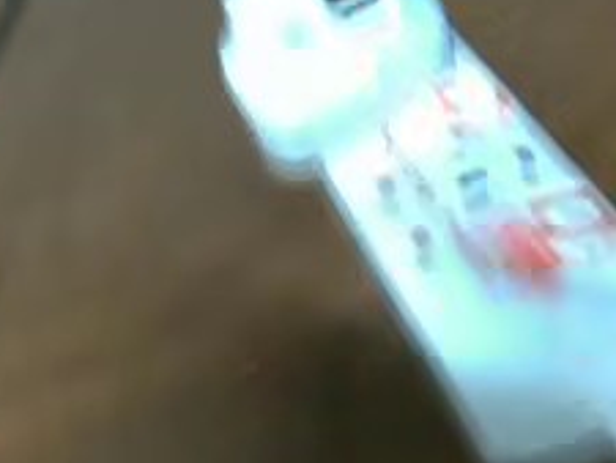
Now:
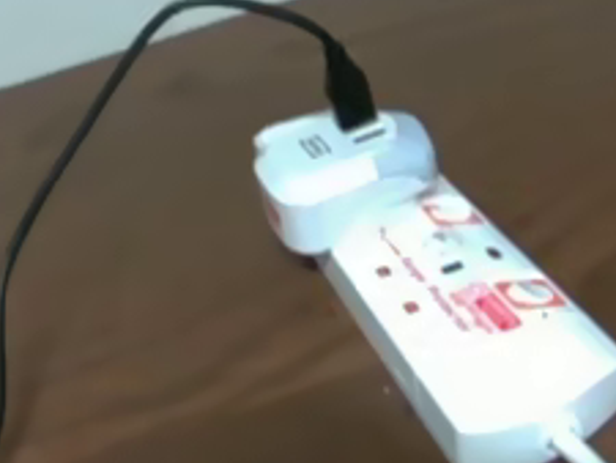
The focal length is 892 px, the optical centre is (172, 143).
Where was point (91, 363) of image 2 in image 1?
[46, 301]
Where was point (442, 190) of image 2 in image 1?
[457, 62]
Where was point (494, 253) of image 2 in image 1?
[523, 153]
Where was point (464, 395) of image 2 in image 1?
[492, 370]
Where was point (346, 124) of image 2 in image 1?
out of view
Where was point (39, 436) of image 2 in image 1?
out of view
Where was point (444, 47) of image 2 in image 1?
out of view
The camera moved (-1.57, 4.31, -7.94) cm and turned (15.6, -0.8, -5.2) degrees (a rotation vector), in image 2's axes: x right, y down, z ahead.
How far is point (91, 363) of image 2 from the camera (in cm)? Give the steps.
In image 1: (46, 301)
Lens distortion: small
Corrected for the turn = (46, 301) rotated by (-15.6, 0.8, 5.2) degrees = (21, 557)
Parallax in y = 557 − 363 = 194 px
Pixels from centre = 557 − 143 = 414 px
Depth = (focal length × move down − pixels from centre × move ahead) ÷ parallax = (892 × 4.31 − 414 × (-7.94)) ÷ 194 = (3844.52 − (-3287.16)) ÷ 194 = 7131.68 ÷ 194 = 36.8 cm
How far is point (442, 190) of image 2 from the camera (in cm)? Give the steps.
In image 1: (457, 62)
Lens distortion: small
Corrected for the turn = (457, 62) rotated by (-15.6, 0.8, 5.2) degrees = (471, 334)
Parallax in y = 334 − 190 = 144 px
Pixels from centre = 334 − 143 = 191 px
Depth = (focal length × move down − pixels from centre × move ahead) ÷ parallax = (892 × 4.31 − 191 × (-7.94)) ÷ 144 = (3844.52 − (-1516.54)) ÷ 144 = 5361.06 ÷ 144 = 37.2 cm
